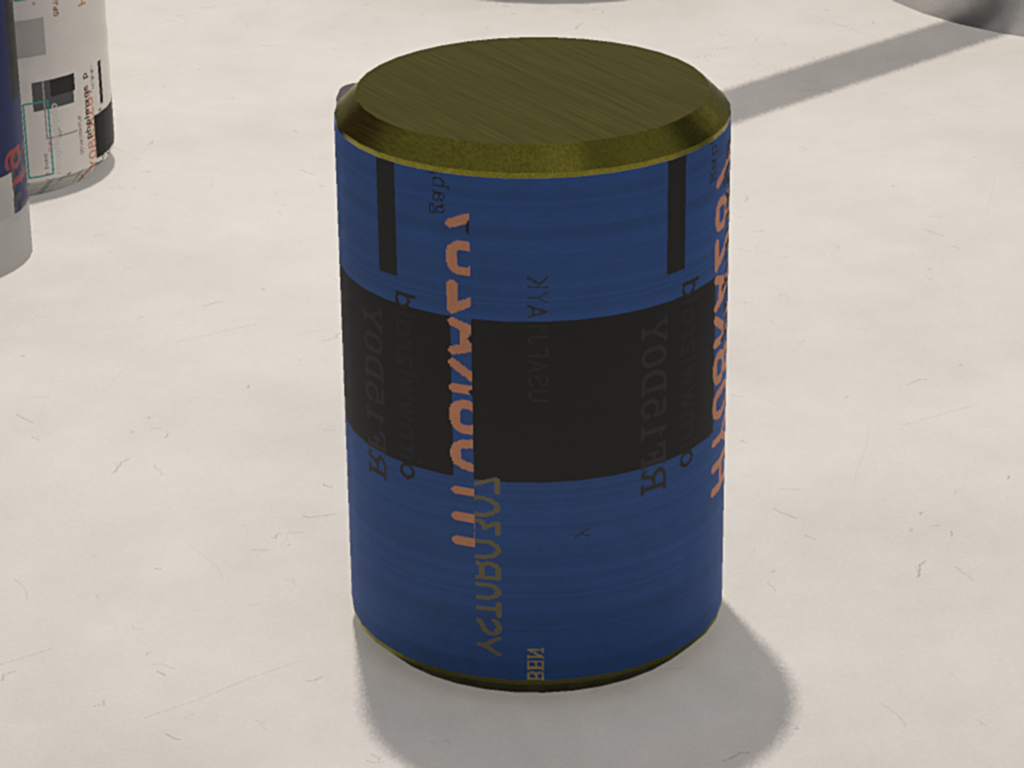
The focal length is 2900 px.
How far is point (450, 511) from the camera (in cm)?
53.8
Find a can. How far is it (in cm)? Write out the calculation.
Position in the image: (534, 357)
Opposite edges: (532, 37), (532, 692)
Size in pixels = 692 - 37 = 655 px
Physical size ~ 12.7 cm
Depth = focal length * physical size / size in pixels = 2900 * 12.7 / 655 = 56.2 cm
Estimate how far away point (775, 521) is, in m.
0.621
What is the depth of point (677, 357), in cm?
53.4
